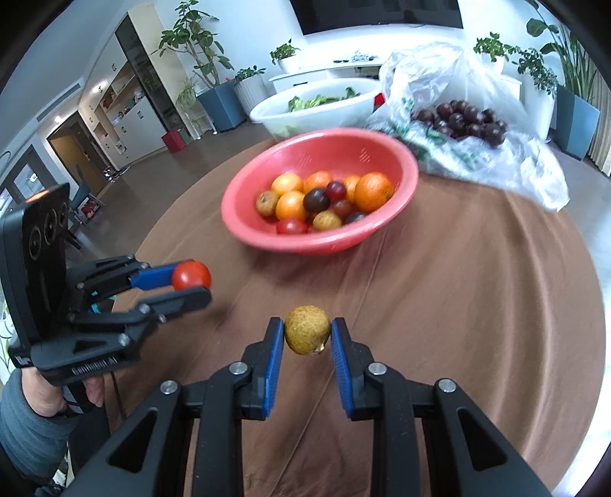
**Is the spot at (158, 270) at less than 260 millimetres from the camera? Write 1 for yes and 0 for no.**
1

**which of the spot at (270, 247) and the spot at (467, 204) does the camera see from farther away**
the spot at (467, 204)

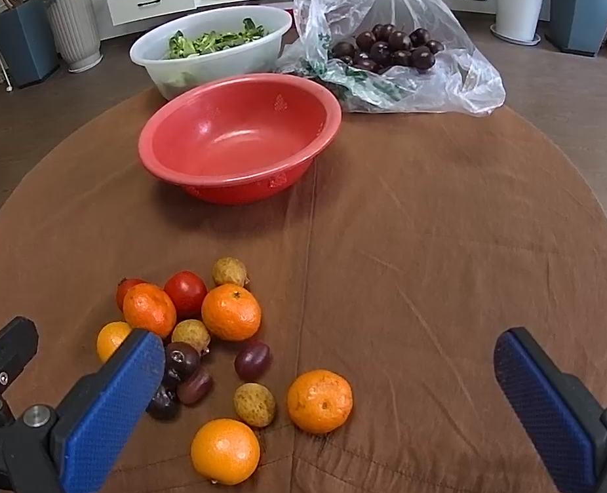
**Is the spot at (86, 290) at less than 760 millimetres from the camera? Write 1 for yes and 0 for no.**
1

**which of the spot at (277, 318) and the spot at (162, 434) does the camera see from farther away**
the spot at (277, 318)

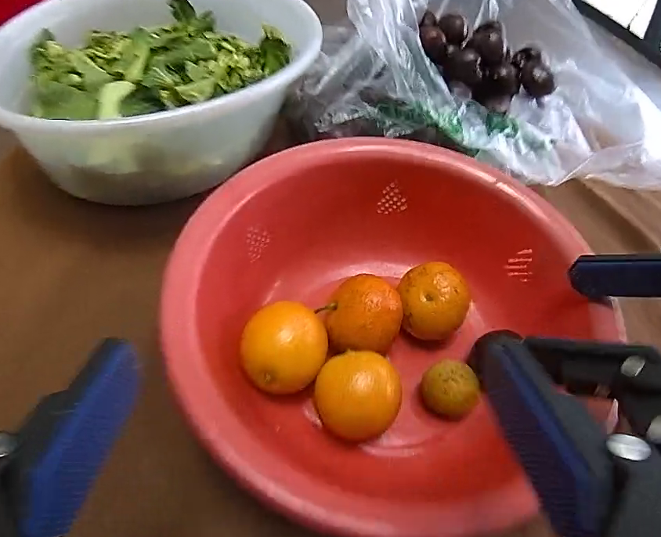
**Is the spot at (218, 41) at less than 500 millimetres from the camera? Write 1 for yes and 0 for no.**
1

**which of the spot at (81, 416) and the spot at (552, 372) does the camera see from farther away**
the spot at (552, 372)

